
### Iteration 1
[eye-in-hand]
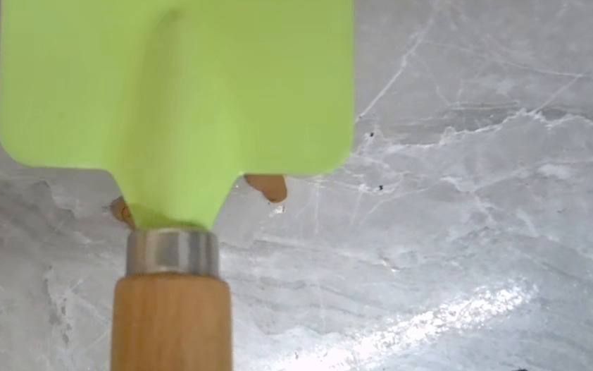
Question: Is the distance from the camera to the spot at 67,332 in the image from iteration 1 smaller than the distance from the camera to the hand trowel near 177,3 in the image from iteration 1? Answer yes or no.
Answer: No

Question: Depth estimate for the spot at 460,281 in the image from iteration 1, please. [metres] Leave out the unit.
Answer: 0.254


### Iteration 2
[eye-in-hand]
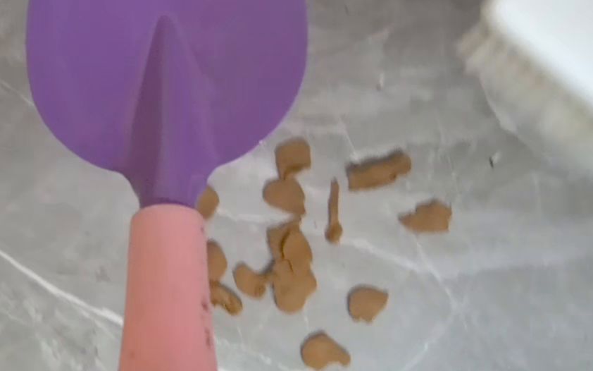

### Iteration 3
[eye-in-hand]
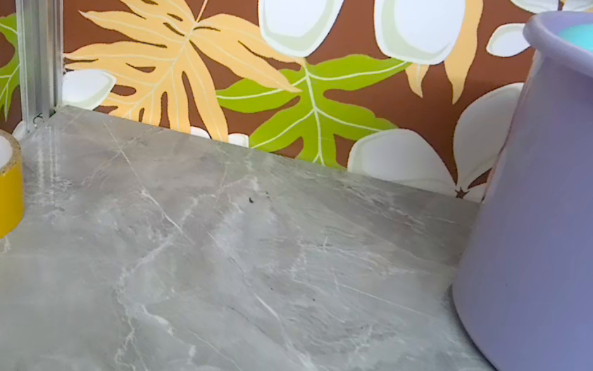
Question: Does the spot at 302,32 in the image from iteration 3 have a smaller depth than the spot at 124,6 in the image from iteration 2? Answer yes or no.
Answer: No

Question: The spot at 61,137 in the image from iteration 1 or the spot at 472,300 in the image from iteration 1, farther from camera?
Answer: spot at 472,300 in the image from iteration 1

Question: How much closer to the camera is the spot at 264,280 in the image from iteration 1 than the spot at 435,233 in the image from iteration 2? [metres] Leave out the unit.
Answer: 0.104

